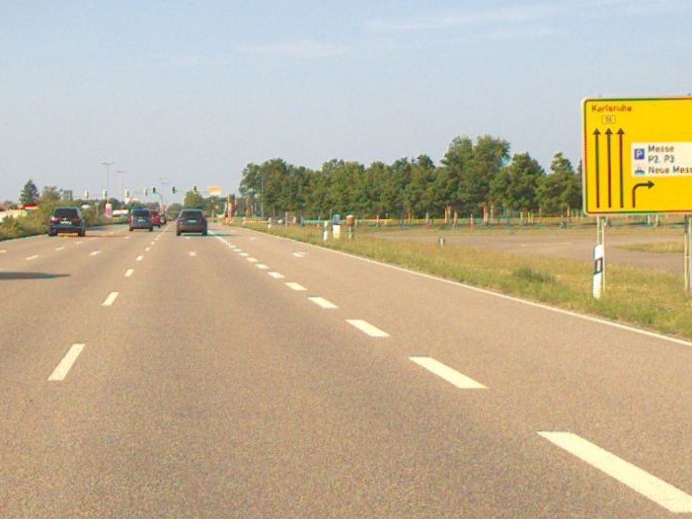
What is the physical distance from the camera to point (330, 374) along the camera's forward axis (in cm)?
1558

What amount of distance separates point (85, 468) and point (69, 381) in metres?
5.06

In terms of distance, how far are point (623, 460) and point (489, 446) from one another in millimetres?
935

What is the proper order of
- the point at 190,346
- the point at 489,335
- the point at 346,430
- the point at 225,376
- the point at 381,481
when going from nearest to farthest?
the point at 381,481 < the point at 346,430 < the point at 225,376 < the point at 190,346 < the point at 489,335

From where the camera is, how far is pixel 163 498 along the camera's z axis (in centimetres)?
879

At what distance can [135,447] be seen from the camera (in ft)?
34.5

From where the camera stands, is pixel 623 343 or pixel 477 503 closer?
pixel 477 503

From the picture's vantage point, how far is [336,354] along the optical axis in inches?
695

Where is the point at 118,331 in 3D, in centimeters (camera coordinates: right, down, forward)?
(-300, 90, 2097)

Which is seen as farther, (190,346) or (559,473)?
(190,346)

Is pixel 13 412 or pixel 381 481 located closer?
pixel 381 481

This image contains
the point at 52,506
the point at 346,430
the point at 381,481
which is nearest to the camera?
the point at 52,506

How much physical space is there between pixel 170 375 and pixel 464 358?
375 cm

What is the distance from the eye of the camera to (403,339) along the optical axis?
1993 cm

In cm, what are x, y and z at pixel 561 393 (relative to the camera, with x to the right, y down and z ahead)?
(189, 112, 1418)

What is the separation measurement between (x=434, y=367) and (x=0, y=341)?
18.3ft

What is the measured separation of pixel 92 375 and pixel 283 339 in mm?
4723

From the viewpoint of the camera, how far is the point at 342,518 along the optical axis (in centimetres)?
818

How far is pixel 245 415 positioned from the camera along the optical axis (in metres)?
12.3

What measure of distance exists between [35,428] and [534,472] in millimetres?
3740

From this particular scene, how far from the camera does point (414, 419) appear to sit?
40.3ft

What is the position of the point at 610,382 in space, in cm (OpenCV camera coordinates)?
(248, 110, 1516)

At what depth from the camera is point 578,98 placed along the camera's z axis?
1236 inches
